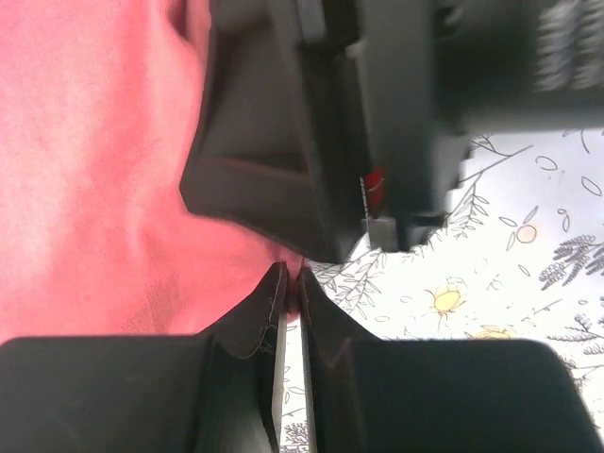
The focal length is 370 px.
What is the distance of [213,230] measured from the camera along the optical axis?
135 millimetres

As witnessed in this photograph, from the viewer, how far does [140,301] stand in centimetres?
14.4

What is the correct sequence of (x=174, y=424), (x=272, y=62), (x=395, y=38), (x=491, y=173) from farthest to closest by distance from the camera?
(x=491, y=173)
(x=272, y=62)
(x=395, y=38)
(x=174, y=424)

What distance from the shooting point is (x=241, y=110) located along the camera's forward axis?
104 mm

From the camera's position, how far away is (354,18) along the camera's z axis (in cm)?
7.2

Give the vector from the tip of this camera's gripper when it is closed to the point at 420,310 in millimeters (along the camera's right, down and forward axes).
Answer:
(65, 22, 37)

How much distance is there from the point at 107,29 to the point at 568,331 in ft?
0.829

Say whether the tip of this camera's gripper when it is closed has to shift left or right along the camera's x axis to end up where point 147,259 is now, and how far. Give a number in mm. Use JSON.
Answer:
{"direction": "left", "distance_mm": 54}

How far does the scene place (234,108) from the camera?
0.341 ft

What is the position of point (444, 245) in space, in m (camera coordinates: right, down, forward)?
(0.072, 0.008, 0.178)

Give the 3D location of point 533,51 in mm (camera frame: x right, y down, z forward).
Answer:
(40, -30, 61)

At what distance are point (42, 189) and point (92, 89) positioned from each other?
0.043m

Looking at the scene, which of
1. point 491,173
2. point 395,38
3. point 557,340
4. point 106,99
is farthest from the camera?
point 557,340

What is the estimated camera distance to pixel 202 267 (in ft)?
0.455

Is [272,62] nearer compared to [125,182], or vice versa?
[272,62]

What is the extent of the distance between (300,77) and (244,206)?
59 millimetres

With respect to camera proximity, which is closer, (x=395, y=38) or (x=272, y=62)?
(x=395, y=38)

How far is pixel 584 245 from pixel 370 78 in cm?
17.2

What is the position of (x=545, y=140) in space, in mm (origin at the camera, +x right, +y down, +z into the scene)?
(113, -40, 164)

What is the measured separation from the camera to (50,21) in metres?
0.137

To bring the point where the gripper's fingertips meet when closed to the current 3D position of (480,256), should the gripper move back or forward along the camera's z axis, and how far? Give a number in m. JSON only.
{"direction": "forward", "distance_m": 0.030}

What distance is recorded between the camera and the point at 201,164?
0.415 feet

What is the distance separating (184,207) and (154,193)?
13mm

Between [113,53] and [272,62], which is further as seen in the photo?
[113,53]

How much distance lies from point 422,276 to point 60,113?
0.171 m

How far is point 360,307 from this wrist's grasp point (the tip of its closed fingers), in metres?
0.055

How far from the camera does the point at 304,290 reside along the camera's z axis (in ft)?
0.381
